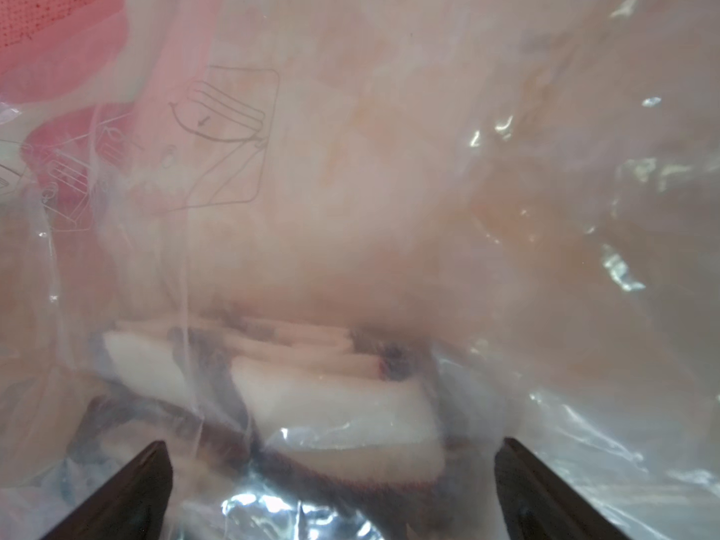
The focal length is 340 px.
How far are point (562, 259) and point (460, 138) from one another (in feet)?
0.149

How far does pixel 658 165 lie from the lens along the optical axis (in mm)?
89

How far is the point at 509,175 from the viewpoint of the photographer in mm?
107

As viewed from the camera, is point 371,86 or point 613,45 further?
point 371,86

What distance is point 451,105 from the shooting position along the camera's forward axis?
109 millimetres

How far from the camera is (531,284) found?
11.1 cm

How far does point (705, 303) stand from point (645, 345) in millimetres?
16

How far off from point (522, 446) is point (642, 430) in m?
0.040

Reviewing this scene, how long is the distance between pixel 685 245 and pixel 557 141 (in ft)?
0.125

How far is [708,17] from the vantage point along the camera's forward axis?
80 millimetres

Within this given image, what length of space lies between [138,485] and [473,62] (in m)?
0.139

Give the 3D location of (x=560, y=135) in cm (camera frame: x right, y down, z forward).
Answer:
(5.4, -3.4, 9.8)

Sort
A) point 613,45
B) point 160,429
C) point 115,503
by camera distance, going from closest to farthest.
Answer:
point 115,503
point 613,45
point 160,429

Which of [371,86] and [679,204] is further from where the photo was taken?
[371,86]

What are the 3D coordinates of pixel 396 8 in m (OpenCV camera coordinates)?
(0.011, -0.078, 0.110)

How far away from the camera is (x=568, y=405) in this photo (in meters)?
0.113

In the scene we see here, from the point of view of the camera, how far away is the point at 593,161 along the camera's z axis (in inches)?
3.77

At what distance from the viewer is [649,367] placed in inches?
3.98

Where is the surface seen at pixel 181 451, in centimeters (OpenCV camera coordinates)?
(-7.1, 6.7, 12.6)

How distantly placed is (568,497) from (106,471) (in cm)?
17.9

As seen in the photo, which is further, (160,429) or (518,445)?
(160,429)

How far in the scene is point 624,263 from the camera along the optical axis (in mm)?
98

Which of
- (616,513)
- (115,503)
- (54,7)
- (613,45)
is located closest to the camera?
(115,503)
